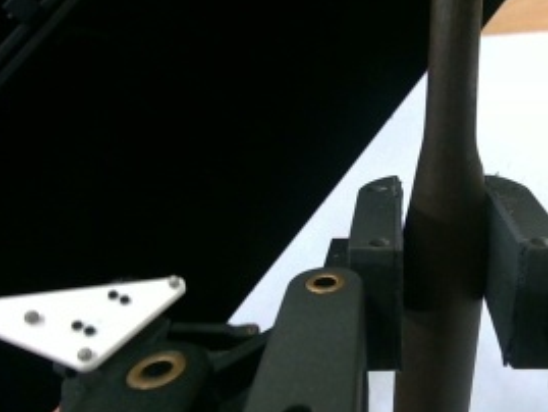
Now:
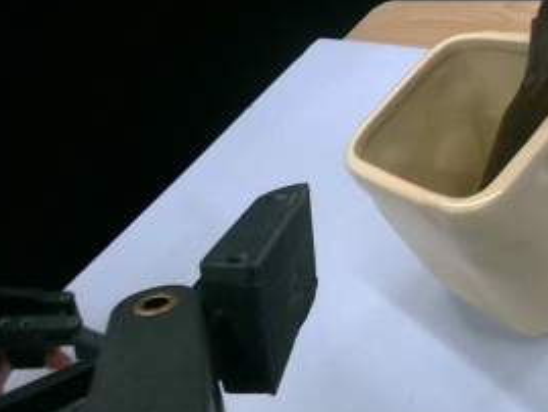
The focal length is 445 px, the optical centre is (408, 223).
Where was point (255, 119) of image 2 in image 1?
[398, 128]
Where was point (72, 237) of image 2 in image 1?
[217, 255]
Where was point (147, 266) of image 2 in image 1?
hidden
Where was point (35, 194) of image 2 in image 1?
[187, 218]
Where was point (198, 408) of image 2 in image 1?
on the gripper
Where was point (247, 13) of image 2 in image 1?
[356, 28]
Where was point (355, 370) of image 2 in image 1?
out of view
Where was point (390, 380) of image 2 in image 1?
out of view
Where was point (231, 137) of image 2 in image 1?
[376, 149]
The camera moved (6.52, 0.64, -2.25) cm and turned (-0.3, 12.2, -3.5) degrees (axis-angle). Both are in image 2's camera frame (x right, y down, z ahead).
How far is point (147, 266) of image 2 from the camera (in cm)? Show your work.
In image 1: hidden, so can't triangulate
Depth by eye ≈ 41.7 cm
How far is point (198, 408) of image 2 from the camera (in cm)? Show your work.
In image 1: it moves with the camera, so can't triangulate
Depth by eye ≈ 5.2 cm
